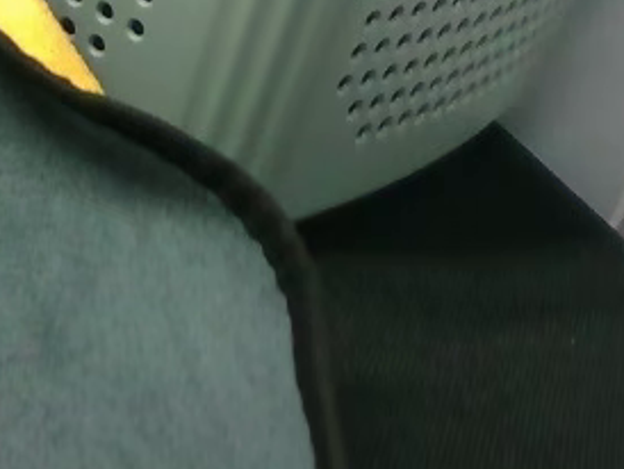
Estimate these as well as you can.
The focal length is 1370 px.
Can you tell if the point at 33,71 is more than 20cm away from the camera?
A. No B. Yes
B.
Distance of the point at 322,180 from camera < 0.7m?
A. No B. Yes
B.
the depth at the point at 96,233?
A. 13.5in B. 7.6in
A.
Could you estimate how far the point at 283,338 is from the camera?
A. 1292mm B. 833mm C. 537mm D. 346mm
D.
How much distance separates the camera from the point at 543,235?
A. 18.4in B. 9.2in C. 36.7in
A.
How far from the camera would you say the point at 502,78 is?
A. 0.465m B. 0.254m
A.
